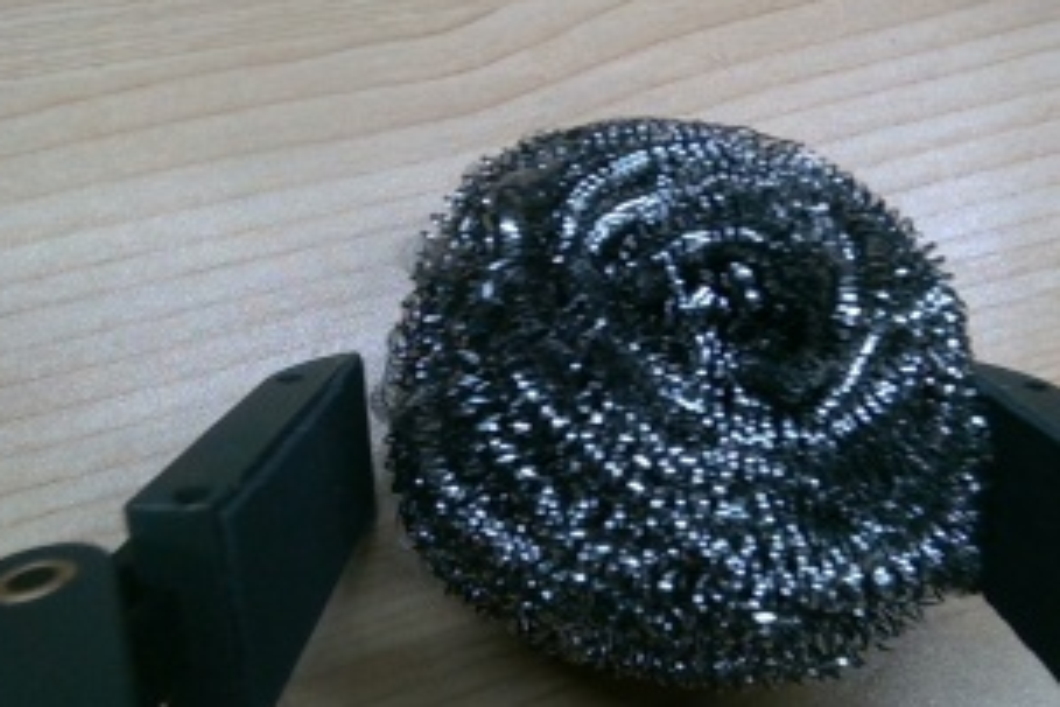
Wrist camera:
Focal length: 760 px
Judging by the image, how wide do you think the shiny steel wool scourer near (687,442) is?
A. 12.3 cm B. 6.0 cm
B
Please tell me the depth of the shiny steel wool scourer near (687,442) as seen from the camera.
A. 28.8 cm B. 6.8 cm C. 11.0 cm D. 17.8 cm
B
